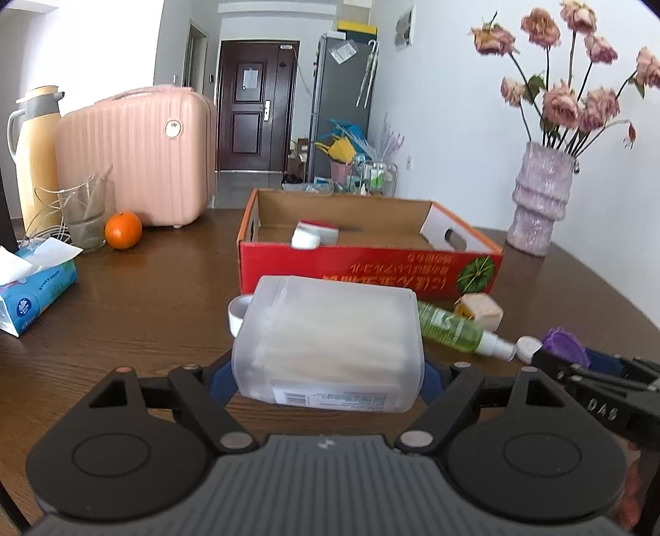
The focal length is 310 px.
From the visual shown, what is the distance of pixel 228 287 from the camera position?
0.352 m

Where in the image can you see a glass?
[84,215]

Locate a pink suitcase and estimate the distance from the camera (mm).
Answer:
(136, 153), 397 mm

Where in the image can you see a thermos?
(35, 149)

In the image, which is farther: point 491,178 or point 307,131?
point 307,131

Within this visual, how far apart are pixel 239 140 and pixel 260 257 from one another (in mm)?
4567

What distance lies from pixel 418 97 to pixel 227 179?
3065 millimetres

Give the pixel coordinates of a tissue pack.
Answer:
(33, 285)

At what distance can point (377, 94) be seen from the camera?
245.6 centimetres

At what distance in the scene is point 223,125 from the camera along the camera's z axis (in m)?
4.047

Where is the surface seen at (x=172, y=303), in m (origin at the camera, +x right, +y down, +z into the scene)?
(-0.171, 0.032, 0.310)

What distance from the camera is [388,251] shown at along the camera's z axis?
12.63 inches

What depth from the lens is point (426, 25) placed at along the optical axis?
1365mm

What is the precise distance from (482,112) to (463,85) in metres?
0.239

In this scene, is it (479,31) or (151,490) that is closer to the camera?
(151,490)

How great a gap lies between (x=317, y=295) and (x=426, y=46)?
78.84 inches

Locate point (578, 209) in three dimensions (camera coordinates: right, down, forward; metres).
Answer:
(0.671, -0.176, 0.609)

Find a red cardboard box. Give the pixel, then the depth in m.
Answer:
(367, 272), 0.333 m

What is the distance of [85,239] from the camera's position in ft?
1.245

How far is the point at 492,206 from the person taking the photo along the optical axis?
1049 millimetres

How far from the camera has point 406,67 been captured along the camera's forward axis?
1.752m

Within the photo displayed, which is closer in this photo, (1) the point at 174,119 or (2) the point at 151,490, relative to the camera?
(2) the point at 151,490
